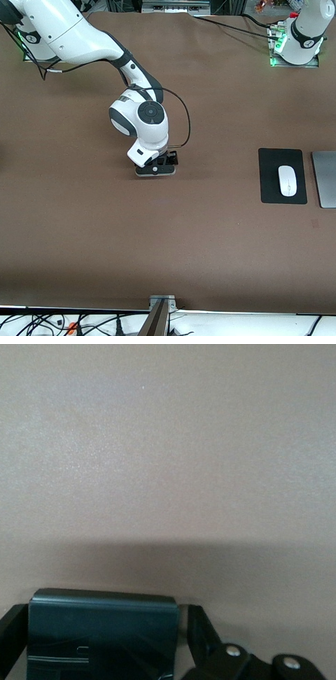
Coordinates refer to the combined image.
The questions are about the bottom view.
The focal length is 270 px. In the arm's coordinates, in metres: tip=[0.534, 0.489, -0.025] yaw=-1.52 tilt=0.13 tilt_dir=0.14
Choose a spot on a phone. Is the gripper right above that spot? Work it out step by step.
Phone: at (101, 632)
Where the gripper would land: (111, 611)
Gap right in the picture ≈ -0.002 m
Gap up in the picture ≈ 0.001 m
Picture right, in the arm's axes = (cos(yaw), sin(yaw)) = (cos(-1.52), sin(-1.52)) = (0.051, -0.999)
Picture up, in the arm's axes = (-sin(yaw), cos(yaw)) = (0.999, 0.051)
Move = gap right · picture right + gap up · picture up = -0.002 · (0.051, -0.999) + 0.001 · (0.999, 0.051) = (0.001, 0.002) m
New position = tip + move = (0.534, 0.489) + (0.001, 0.002) = (0.535, 0.491) m
Distance to move = √(0.001² + 0.002²) = 0.002 m
Lined up (within 0.02 m)? 0.002 < 0.02, so yes
